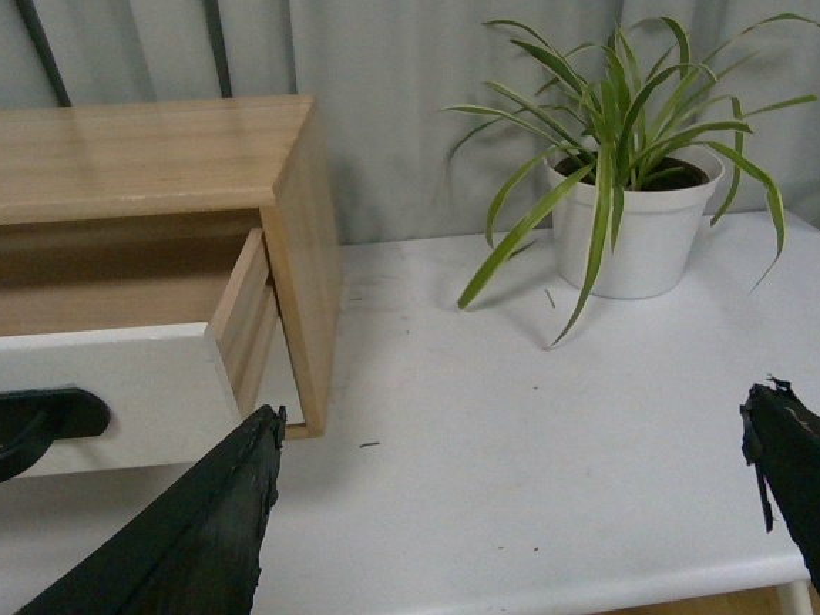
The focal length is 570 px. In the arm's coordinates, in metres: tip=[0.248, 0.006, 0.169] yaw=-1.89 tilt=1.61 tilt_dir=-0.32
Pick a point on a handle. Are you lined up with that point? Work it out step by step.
Handle: pixel (24, 422)
Spot straight below the gripper: below the picture
Gap right in the picture ≈ -0.185 m
Gap up in the picture ≈ 0.102 m
Picture right, in the arm's axes = (cos(yaw), sin(yaw)) = (cos(-1.89), sin(-1.89)) = (-0.314, -0.949)
Picture up, in the arm's axes = (-sin(yaw), cos(yaw)) = (0.949, -0.314)
Move = gap right × picture right + gap up × picture up = -0.185 × (-0.314, -0.949) + 0.102 × (0.949, -0.314) = (0.155, 0.144) m
Target = tip + move = (0.248, 0.006) + (0.155, 0.144) = (0.403, 0.150) m
Distance to move = √(0.155² + 0.144²) = 0.212 m
Lined up (within 0.02 m)? 0.212 ≥ 0.02, so no
